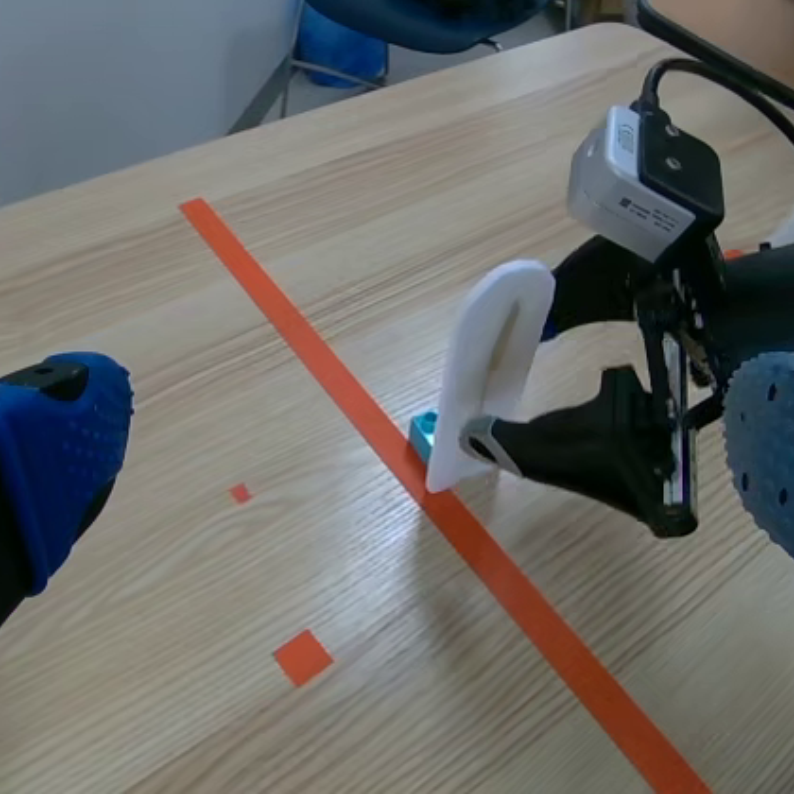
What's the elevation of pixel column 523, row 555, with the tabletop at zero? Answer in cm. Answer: Roughly 0.0 centimeters
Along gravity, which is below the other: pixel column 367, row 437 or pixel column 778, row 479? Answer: Pixel column 367, row 437
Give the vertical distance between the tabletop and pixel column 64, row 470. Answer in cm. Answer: Roughly 25.4 centimeters
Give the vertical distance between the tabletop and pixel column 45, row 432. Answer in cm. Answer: Roughly 26.1 centimeters
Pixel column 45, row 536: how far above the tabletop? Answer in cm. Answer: Roughly 25.1 centimeters
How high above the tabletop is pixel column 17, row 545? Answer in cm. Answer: Roughly 25.3 centimeters
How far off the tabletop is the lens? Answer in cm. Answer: Roughly 34.1 centimeters
